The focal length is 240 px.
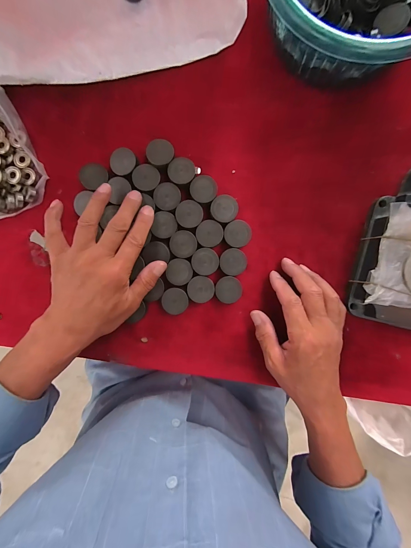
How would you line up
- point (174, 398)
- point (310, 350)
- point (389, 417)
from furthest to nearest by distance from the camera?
point (389, 417)
point (174, 398)
point (310, 350)

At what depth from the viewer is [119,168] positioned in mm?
295

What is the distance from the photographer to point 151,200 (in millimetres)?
295

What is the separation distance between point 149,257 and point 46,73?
23.7 cm

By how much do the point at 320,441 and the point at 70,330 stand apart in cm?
28.9

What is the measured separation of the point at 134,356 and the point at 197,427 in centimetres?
12.2

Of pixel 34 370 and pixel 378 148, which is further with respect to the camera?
pixel 378 148

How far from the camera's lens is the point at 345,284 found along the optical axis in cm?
29.9

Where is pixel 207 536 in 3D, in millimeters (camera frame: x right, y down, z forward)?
(1, 210, 195)

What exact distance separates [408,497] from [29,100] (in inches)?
64.61

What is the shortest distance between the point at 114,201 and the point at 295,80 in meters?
0.26

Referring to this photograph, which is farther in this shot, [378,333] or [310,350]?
[378,333]

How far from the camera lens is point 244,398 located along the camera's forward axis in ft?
1.44

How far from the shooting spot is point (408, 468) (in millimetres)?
980

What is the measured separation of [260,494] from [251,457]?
2.10 inches

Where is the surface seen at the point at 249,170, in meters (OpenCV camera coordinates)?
(0.054, -0.127, 0.301)

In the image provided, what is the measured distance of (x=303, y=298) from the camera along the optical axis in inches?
10.65

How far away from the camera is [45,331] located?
0.813 ft

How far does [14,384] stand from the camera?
0.24 meters

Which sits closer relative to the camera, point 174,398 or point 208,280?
point 208,280

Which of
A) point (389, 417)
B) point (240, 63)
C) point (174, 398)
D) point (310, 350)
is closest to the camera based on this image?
point (310, 350)

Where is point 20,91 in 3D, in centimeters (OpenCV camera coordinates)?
(-22.2, -21.8, 29.2)

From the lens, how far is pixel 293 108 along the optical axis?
0.954ft
